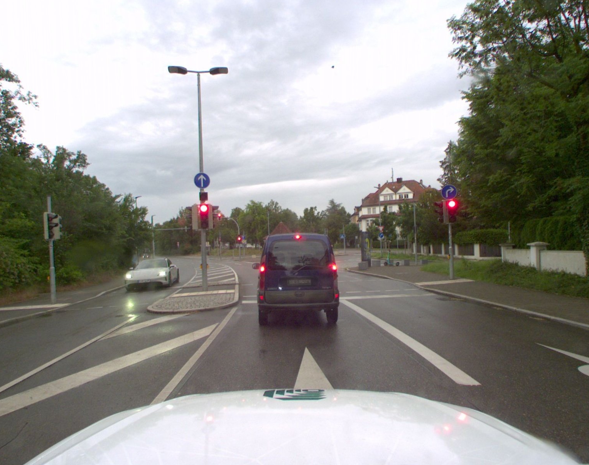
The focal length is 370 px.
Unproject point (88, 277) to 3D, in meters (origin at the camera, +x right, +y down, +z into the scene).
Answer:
(-12.46, 2.73, 22.36)

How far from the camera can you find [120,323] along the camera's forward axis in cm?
845

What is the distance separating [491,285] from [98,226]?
72.3 ft

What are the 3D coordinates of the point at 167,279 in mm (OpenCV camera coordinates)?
(-5809, 2119, 16865)

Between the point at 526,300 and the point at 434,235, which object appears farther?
the point at 434,235

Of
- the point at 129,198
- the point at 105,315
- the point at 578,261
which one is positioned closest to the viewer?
the point at 105,315

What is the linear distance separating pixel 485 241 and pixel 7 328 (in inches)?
1475

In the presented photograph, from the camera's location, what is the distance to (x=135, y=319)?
8.69 meters

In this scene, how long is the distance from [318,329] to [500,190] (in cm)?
1204

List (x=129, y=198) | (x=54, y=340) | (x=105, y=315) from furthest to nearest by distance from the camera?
(x=129, y=198)
(x=105, y=315)
(x=54, y=340)

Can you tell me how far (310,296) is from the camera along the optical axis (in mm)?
7106

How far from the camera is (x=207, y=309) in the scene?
940 centimetres

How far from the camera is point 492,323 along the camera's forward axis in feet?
23.5

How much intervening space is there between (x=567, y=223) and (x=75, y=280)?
866 inches

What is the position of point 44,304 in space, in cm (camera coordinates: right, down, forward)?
(-884, 253, 1297)

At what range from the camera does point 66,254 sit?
19.6 metres

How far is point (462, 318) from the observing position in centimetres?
768

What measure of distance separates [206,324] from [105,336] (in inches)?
75.4

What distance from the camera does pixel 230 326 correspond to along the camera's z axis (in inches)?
288

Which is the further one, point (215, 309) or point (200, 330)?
point (215, 309)

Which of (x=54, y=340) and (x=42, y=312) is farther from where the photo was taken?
(x=42, y=312)

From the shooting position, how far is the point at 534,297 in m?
9.52

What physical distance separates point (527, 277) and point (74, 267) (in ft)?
65.7
